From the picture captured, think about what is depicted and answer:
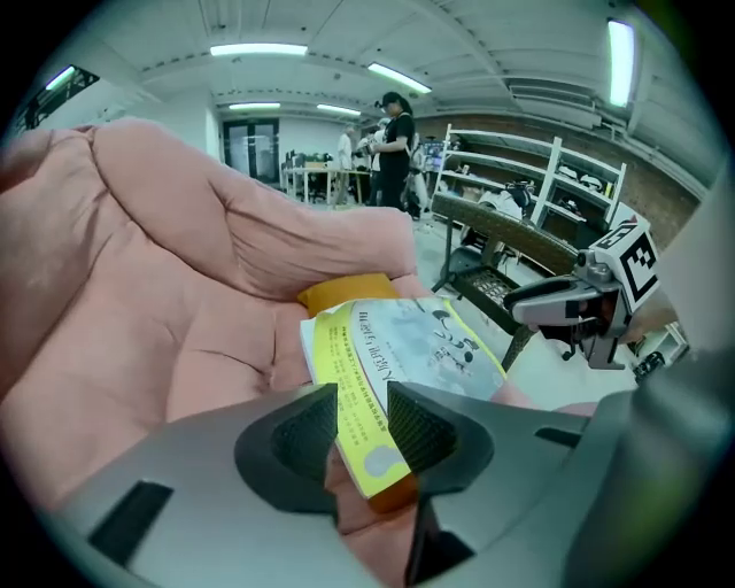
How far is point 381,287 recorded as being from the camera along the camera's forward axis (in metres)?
0.328

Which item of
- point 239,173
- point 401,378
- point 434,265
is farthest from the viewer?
point 434,265

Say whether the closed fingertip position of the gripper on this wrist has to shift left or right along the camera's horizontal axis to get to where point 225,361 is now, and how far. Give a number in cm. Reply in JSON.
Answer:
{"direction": "left", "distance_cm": 18.9}

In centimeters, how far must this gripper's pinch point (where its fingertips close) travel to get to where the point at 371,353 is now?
7.8

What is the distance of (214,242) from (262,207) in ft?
0.327

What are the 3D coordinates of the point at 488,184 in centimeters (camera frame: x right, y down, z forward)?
(209.3, -194.3, 233.1)

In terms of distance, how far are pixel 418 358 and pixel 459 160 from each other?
14.307 feet

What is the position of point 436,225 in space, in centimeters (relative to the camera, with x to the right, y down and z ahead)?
(133.4, -136.3, 306.9)

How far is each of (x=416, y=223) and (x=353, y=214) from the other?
2.923 metres

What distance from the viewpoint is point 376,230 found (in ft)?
1.123

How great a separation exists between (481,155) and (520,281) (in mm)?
2291

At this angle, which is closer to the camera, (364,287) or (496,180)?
(364,287)

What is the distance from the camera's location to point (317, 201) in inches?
142.52

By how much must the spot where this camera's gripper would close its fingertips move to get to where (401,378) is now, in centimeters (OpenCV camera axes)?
(2.8, 3.5, 6.5)

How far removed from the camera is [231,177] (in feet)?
0.725

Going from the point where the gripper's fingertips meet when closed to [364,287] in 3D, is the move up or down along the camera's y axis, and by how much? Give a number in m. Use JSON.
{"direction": "up", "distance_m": 0.069}

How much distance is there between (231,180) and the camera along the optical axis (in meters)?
0.221

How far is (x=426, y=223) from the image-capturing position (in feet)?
9.789

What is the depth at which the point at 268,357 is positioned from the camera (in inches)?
9.78

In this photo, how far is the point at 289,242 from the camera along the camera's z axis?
27.5cm

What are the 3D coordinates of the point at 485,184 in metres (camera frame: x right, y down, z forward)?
(2.091, -1.998, 2.418)

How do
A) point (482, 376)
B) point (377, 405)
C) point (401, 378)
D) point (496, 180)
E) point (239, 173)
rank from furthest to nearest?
point (496, 180) > point (239, 173) > point (482, 376) > point (401, 378) > point (377, 405)

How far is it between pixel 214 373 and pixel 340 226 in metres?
0.302

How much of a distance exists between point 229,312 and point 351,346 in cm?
19.5

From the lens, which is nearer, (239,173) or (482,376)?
(482,376)

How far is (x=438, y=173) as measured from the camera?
2.998m

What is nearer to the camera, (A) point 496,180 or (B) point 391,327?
(B) point 391,327
